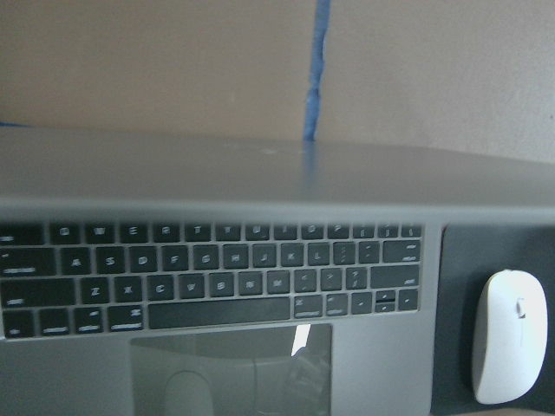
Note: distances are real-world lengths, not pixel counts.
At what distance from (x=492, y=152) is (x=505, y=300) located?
0.380 ft

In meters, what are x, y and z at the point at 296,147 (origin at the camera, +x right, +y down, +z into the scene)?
(0.013, -0.044, 0.283)

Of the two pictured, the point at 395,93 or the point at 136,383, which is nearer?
the point at 136,383

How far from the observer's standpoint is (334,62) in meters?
0.275

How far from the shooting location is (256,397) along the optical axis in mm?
281

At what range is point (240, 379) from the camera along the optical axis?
10.89 inches

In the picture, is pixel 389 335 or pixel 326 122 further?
pixel 389 335

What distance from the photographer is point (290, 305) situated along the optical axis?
27.9 centimetres

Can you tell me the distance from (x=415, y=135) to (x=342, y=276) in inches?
4.54

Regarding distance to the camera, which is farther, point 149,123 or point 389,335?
point 389,335

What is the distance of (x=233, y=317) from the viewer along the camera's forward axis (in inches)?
10.63

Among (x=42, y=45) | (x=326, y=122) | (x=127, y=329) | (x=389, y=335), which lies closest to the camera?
(x=42, y=45)

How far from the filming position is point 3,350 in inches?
9.31

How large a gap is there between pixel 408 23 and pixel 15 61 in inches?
9.85

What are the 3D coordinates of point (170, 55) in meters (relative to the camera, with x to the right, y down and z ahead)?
(-0.066, -0.096, 0.249)

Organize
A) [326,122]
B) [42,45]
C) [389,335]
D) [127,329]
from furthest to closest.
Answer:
1. [389,335]
2. [326,122]
3. [127,329]
4. [42,45]

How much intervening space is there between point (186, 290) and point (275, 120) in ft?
0.414

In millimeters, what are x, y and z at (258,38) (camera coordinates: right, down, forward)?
(-12, -110, 259)

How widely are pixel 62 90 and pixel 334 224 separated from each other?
7.46 inches

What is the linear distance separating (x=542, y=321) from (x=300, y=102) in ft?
0.842

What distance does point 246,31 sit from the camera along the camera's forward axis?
256 mm

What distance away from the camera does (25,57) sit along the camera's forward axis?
22.5 cm

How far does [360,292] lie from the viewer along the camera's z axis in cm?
29.0
